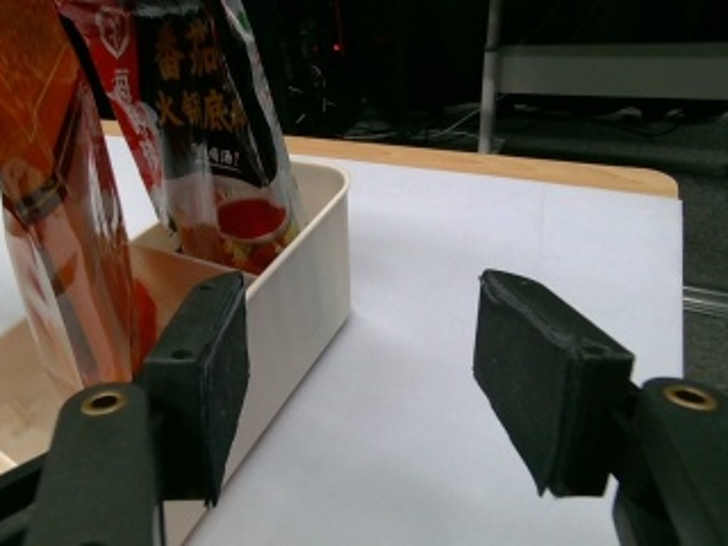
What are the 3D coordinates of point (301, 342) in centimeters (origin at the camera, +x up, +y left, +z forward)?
(-3.5, 3.2, 24.5)

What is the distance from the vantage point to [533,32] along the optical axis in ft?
5.73

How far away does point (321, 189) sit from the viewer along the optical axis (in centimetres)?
27.2

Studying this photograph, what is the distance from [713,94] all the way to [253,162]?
5.544 ft

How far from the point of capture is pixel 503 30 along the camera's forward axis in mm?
1669

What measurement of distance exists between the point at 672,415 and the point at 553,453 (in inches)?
0.74

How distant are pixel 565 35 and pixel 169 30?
6.050ft

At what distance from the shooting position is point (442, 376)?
0.878ft

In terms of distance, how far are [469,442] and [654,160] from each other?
1.80 metres

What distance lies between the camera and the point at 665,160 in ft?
5.65

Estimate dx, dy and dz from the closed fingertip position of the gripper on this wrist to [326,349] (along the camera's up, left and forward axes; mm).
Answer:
(-36, 21, 174)

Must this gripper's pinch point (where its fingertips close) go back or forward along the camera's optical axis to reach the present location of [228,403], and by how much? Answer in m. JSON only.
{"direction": "back", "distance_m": 0.032}

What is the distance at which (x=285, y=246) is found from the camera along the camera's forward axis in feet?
0.74

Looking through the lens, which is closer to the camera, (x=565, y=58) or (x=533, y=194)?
(x=533, y=194)

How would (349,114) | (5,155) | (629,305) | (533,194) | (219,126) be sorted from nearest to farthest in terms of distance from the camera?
(5,155) → (219,126) → (629,305) → (533,194) → (349,114)

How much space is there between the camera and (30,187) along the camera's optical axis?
107 millimetres

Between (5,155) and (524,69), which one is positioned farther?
(524,69)

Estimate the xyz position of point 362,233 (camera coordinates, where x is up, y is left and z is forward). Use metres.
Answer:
(0.030, 0.002, 0.376)

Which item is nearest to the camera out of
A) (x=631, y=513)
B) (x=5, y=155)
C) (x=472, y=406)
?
(x=631, y=513)

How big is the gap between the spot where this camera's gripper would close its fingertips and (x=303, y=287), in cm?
12.1

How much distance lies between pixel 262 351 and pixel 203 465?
0.14m

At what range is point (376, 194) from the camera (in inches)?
16.47

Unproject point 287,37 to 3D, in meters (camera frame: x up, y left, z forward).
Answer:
(0.839, 0.273, 1.737)

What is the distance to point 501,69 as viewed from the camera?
163.2cm

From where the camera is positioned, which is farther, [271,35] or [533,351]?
[271,35]

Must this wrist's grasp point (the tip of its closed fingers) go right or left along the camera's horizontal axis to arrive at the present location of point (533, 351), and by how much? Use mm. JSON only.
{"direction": "right", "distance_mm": 29}

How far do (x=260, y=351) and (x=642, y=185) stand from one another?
368 mm
